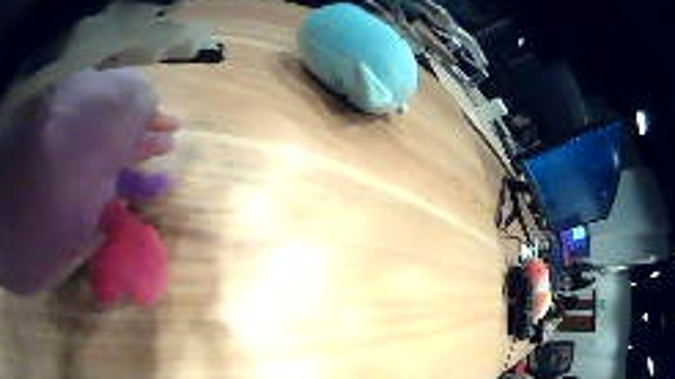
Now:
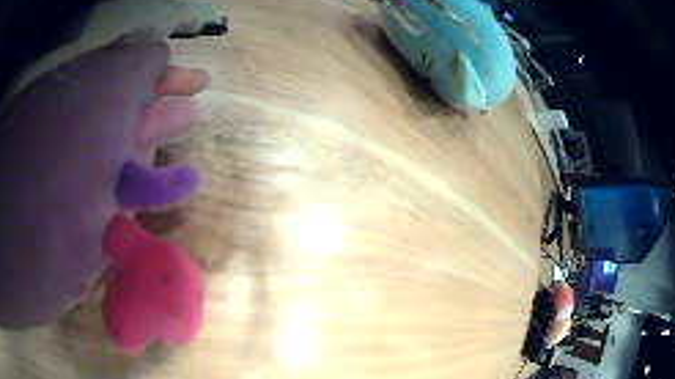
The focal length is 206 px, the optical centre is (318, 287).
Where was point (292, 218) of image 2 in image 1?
[241, 219]
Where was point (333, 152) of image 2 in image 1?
[271, 166]
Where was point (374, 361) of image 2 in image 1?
[339, 341]
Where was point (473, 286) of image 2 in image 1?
[428, 265]
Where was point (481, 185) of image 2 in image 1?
[416, 176]
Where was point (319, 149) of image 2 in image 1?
[259, 165]
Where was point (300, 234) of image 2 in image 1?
[250, 231]
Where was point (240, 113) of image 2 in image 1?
[196, 146]
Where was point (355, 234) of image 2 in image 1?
[297, 227]
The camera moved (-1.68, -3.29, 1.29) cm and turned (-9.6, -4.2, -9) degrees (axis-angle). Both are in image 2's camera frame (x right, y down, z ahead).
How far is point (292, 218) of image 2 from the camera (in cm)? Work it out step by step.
Same point in image 1: (241, 219)
Lens distortion: small
Without the rotation = (241, 219) rotated by (9.6, 4.2, 9) degrees = (267, 169)
Disparity in y = 169 - 218 = -49 px
Pixels from centre = 169 - 287 = -118 px
Depth = (focal length * move down - pixels from centre * move ahead) / disparity = (206 * (-3.29) - (-118) * 1.29) / (-49) = (-677.74 - (-152.22)) / (-49) = -525.52 / (-49) = 10.7 cm
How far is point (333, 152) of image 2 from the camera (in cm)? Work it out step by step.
Same point in image 1: (271, 166)
Lens distortion: too large to triangulate
Depth ≈ 10.0 cm
